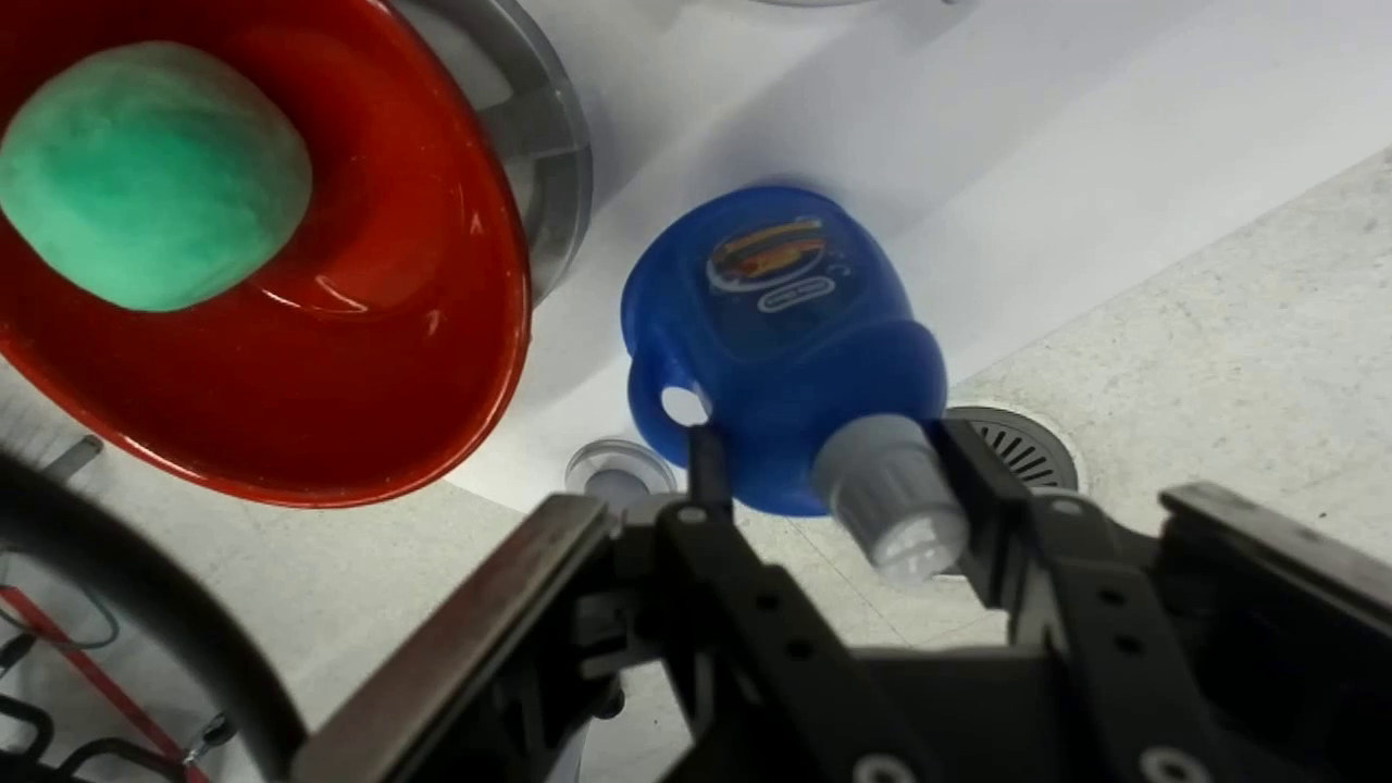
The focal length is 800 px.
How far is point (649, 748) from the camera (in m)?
1.279
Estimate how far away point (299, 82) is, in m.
0.224
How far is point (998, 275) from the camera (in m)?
0.245
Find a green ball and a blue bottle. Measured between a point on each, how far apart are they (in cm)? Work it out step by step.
Green ball: pixel (153, 184), depth ≈ 18.8 cm
Blue bottle: pixel (784, 327), depth ≈ 17.6 cm
Gap across the image ≈ 15.1 cm
Depth gap = 18.8 - 17.6 = 1.2 cm
Distance = √(gap across the image² + depth gap²) = √(15.1² + 1.2²) = 15.1 cm
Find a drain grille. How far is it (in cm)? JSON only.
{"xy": [1045, 437], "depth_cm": 76.6}
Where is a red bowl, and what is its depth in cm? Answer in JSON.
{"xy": [437, 393], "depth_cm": 23.4}
